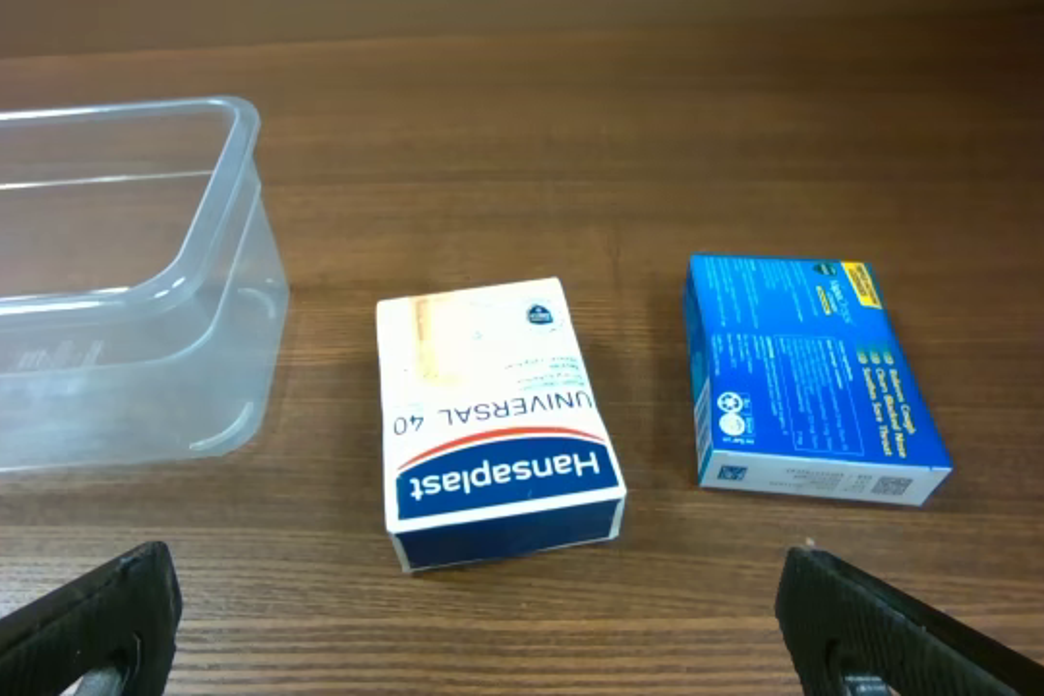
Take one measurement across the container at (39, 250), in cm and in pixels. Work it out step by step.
Physical size ≈ 15.0 cm
Opposite edges: (65, 108), (90, 463)
Size in pixels = √((90 - 65)² + (463 - 108)²) = 356 px
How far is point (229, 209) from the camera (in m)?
0.226
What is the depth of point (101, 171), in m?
0.283
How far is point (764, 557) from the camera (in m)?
0.226
